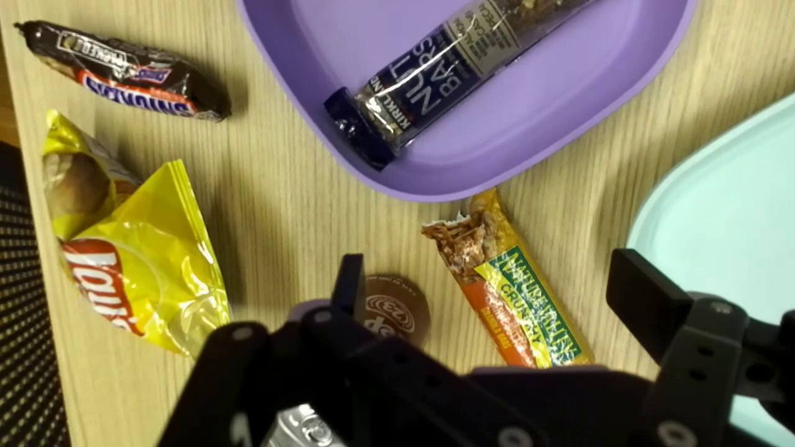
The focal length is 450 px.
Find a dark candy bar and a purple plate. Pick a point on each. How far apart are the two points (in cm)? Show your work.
Dark candy bar: pixel (141, 76), depth ≈ 25.0 cm
Purple plate: pixel (327, 41), depth ≈ 24.4 cm
Difference across the image ≈ 10.5 cm
Depth difference = 25.0 - 24.4 = 0.6 cm
Distance = √(difference across the image² + depth difference²) = √(10.5² + 0.6²) = 10.5 cm
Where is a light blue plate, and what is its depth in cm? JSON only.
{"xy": [713, 228], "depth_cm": 22.2}
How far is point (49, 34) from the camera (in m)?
0.25
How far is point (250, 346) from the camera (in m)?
0.10
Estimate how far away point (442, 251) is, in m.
0.24
